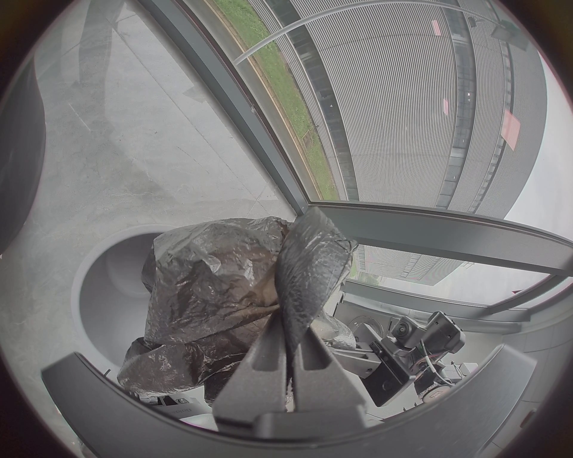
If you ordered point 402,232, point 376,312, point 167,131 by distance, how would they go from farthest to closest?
point 376,312 > point 402,232 > point 167,131

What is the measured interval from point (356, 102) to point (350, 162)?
0.22 meters

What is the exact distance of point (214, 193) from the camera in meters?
0.42

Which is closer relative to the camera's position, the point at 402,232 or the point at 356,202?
the point at 402,232

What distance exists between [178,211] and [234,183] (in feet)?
0.65

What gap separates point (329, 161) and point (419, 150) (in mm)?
308

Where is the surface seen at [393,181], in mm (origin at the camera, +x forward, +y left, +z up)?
(479, -387, 173)

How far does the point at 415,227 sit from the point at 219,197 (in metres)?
0.71

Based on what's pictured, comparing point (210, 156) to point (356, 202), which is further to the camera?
point (356, 202)

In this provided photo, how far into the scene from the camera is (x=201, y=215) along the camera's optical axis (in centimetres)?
40.3

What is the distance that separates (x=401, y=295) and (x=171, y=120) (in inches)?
90.47

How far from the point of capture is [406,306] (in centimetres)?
142.2

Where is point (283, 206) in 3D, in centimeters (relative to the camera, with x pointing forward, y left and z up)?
(70.4, 1.4, 10.5)

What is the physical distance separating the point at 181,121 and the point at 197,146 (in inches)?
3.27

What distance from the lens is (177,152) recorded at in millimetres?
315

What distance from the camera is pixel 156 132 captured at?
260 mm

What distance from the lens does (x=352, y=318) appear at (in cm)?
170.9

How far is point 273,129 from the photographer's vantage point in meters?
0.49

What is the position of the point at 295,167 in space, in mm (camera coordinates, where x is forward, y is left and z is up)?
(620, -37, 260)

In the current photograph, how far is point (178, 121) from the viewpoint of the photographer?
11.61 inches

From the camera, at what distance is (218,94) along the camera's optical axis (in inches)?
13.42

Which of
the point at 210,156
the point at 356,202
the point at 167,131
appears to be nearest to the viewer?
the point at 167,131
